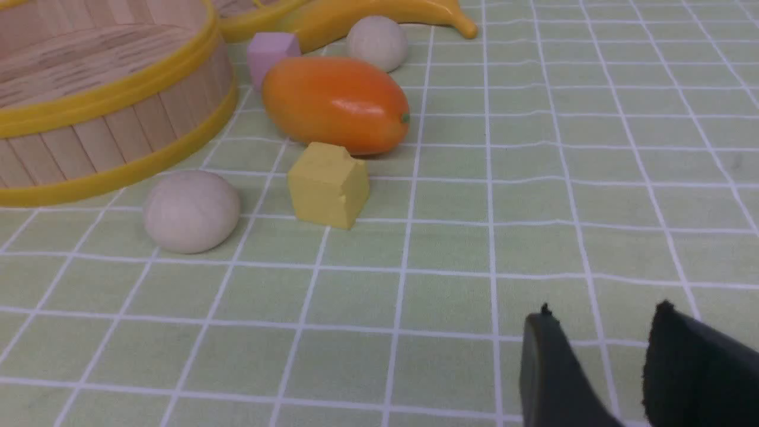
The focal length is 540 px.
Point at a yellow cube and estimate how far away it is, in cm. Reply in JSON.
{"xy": [328, 175], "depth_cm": 30.2}
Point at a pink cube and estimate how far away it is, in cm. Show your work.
Location: (273, 46)
Edge pixels: (249, 68), (291, 33)
Apparent size = √((291 - 249)² + (68 - 33)²) = 55 px
Actual size ≈ 4.3 cm
Depth = focal length × actual size / apparent size = 540 × 4.3 / 55 = 42.2 cm
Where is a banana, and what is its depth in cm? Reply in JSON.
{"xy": [322, 19], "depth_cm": 48.7}
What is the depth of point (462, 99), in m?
0.418
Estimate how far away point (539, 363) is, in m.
0.092
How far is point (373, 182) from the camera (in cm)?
35.1
